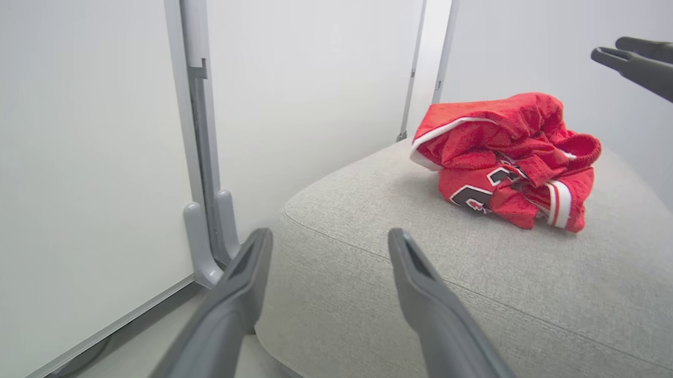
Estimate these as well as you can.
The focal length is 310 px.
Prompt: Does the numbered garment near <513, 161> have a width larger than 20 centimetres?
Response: No

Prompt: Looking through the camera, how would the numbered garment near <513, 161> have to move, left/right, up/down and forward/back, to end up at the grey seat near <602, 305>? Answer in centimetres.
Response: Right 3.3 centimetres, down 13.7 centimetres, back 8.2 centimetres

